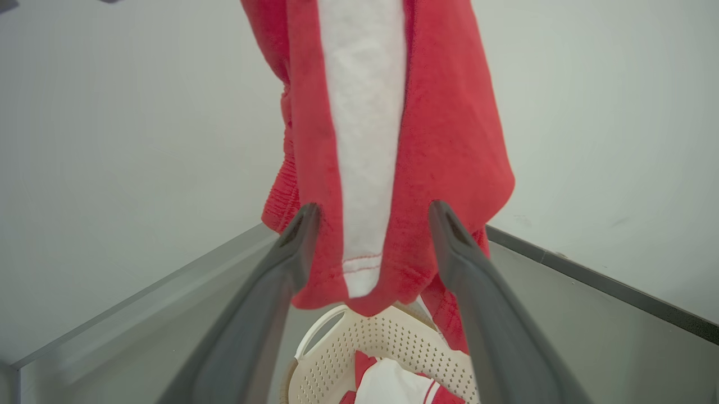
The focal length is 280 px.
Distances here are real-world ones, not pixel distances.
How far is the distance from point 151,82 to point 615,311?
1.14 meters

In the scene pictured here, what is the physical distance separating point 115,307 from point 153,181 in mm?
362

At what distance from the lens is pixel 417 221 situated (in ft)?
0.41

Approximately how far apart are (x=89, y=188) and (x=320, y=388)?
0.60m

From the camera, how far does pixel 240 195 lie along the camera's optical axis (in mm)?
754

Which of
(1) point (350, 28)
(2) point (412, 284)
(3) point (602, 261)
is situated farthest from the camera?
(3) point (602, 261)

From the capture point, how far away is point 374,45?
3.75 inches

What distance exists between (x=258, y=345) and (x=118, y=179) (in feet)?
2.32

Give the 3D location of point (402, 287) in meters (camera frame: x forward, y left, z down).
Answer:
(0.144, -0.022, 0.033)

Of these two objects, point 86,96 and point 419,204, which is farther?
point 86,96

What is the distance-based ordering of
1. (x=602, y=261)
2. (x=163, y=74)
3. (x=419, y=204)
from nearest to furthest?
1. (x=419, y=204)
2. (x=163, y=74)
3. (x=602, y=261)

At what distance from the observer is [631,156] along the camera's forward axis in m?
0.51

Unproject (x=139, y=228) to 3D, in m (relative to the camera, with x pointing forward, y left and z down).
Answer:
(0.635, 0.521, 0.010)

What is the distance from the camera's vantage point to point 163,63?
0.53m

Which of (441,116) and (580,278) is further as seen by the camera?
(580,278)

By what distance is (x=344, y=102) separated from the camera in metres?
0.10

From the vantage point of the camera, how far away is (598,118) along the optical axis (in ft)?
1.72

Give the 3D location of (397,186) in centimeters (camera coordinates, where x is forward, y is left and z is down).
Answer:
(12.0, -1.6, -1.7)

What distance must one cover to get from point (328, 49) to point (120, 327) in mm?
888

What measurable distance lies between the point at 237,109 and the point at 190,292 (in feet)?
1.66

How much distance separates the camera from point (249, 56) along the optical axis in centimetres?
63.1

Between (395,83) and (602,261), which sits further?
(602,261)

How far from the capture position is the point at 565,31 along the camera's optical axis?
0.50 m
